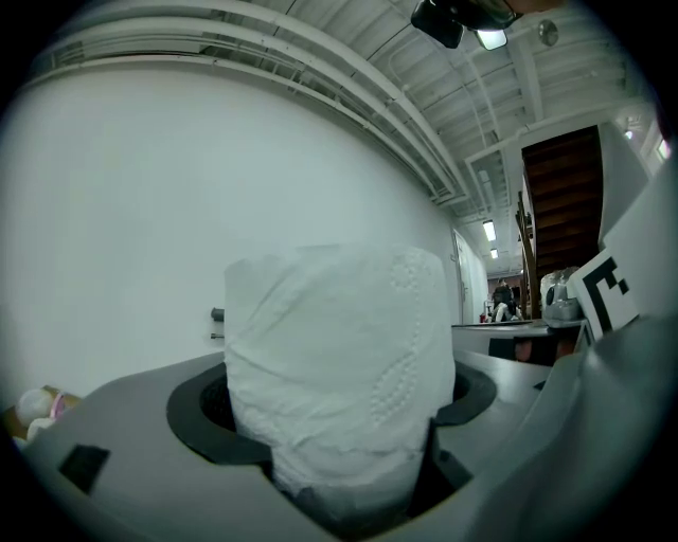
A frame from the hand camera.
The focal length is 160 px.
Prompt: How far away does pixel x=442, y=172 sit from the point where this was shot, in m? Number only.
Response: 1.59

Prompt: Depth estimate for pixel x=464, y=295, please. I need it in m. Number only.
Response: 2.46

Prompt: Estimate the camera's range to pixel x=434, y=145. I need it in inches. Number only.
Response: 49

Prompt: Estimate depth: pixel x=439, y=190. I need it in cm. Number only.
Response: 201

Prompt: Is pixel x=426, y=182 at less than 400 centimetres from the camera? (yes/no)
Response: yes

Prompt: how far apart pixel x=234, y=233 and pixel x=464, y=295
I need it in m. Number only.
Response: 3.34

